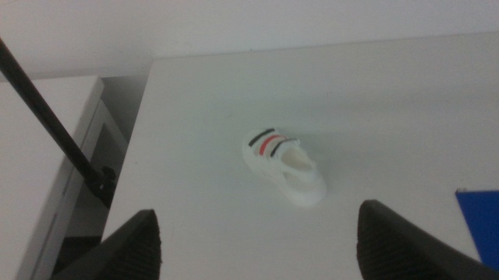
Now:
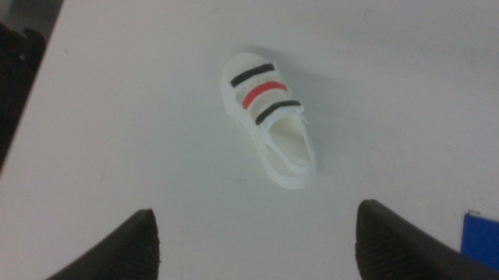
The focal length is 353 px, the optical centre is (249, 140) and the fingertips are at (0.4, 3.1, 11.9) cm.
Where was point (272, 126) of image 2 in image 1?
[282, 156]
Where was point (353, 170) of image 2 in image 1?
[355, 185]
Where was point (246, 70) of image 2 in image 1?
[256, 135]
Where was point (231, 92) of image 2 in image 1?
[250, 151]
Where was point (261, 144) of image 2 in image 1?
[279, 174]
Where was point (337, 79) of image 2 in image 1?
[323, 133]
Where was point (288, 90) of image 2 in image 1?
[287, 137]
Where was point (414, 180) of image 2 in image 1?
[403, 180]
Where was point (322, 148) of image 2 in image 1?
[327, 176]
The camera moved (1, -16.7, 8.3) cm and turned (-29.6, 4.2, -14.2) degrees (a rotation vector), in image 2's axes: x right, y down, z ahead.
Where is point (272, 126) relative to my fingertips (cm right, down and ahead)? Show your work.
Match in image 1: (282, 156)
Lens distortion: small
Corrected for the turn = (282, 156) rotated by (29.6, -4.2, 14.2) degrees = (277, -32)
Parallax in y = -32 - 126 = -158 px
Pixels from centre = -32 - 140 = -172 px
Depth = (focal length * move down - pixels from centre * move ahead) / parallax = (353 * (-16.7) - (-172) * 8.3) / (-158) = (-5895.1 - (-1427.6)) / (-158) = -4467.5 / (-158) = 28.3 cm
Right of the camera = (x - centre x) * depth / focal length = (272 - 249) * 28.3 / 353 = 1.8 cm
Down from the camera = (y - centre y) * depth / focal length = (126 - 140) * 28.3 / 353 = -1.1 cm
From the fingertips = (right, down, depth) - fingertips = (1.8, -1.1, 28.3) - (0.4, 3.1, 11.9) = (1.4, -4.2, 16.4) cm
Between the fingers? no
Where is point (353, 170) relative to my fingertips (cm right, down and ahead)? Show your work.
Match in image 1: (355, 185)
Lens distortion: small
Corrected for the turn = (355, 185) rotated by (29.6, -4.2, 14.2) degrees = (341, 21)
Parallax in y = 21 - 170 = -149 px
Pixels from centre = 21 - 140 = -119 px
Depth = (focal length * move down - pixels from centre * move ahead) / parallax = (353 * (-16.7) - (-119) * 8.3) / (-149) = (-5895.1 - (-987.7)) / (-149) = -4907.4 / (-149) = 32.9 cm
Right of the camera = (x - centre x) * depth / focal length = (353 - 249) * 32.9 / 353 = 9.7 cm
Down from the camera = (y - centre y) * depth / focal length = (170 - 140) * 32.9 / 353 = 2.8 cm
From the fingertips = (right, down, depth) - fingertips = (9.7, 2.8, 32.9) - (0.4, 3.1, 11.9) = (9.3, -0.3, 21.0) cm
Between the fingers? no
